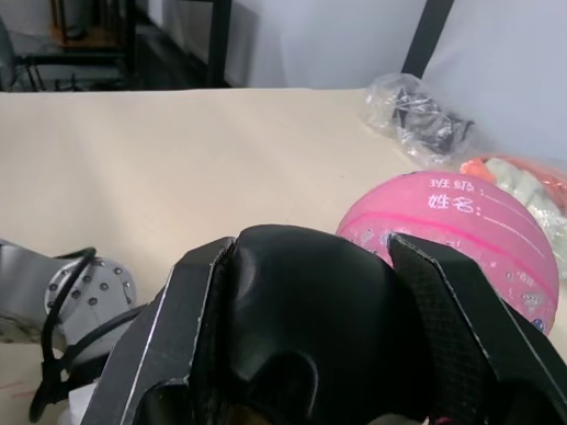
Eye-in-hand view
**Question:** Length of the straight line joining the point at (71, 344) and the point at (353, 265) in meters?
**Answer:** 0.222

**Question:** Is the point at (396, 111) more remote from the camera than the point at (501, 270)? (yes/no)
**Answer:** yes

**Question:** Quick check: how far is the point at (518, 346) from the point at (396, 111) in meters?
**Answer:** 0.736

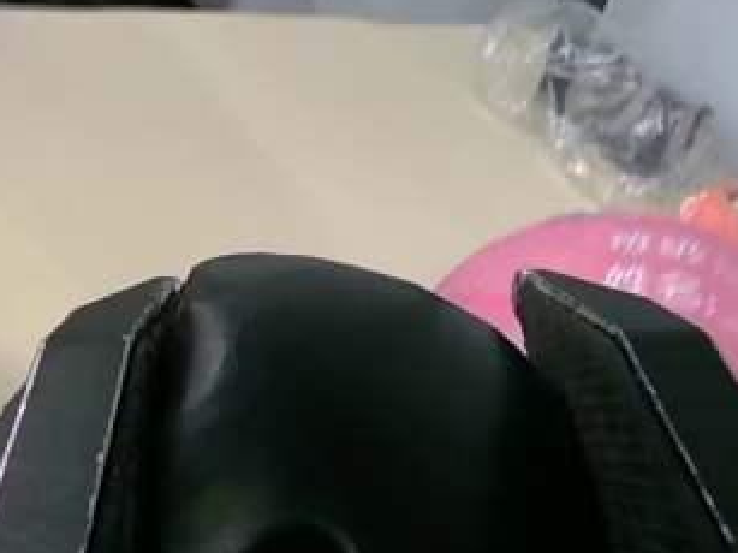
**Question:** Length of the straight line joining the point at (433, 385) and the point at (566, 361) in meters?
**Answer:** 0.014

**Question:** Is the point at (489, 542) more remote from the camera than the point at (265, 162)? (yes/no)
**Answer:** no

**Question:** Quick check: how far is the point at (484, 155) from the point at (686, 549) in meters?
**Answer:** 0.689

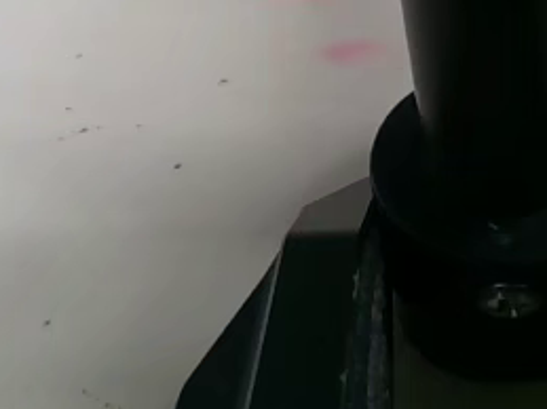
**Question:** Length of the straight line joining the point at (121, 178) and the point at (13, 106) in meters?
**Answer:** 0.029

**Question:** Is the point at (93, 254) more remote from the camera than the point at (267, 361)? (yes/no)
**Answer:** yes

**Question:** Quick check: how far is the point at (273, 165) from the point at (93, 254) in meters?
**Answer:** 0.028

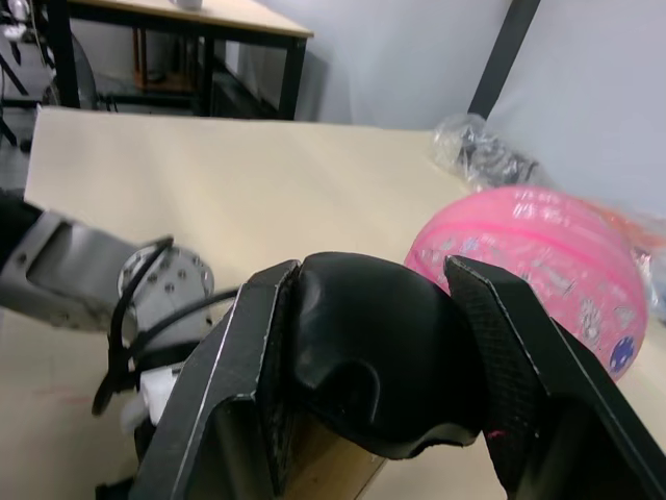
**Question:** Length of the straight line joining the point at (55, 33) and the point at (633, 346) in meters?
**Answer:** 1.472

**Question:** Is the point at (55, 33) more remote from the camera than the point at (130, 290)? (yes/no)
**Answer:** yes

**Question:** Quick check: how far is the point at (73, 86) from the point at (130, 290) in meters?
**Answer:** 1.340

